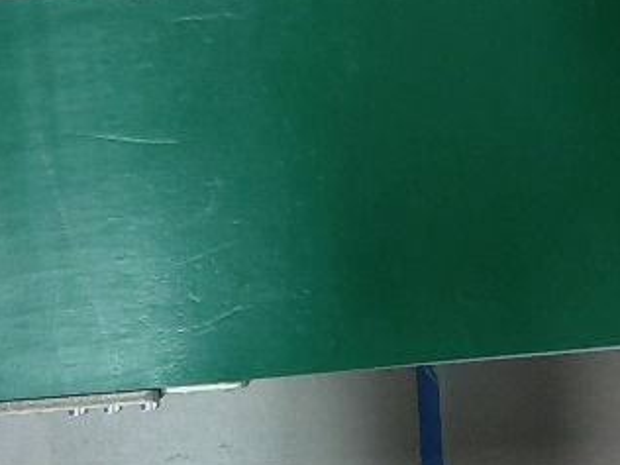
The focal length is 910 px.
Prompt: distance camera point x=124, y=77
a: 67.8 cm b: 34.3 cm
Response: b: 34.3 cm

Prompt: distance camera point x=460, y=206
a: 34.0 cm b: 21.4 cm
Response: a: 34.0 cm

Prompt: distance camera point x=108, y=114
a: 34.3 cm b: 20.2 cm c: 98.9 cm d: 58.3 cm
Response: a: 34.3 cm

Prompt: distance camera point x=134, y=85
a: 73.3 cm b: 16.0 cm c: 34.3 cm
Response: c: 34.3 cm

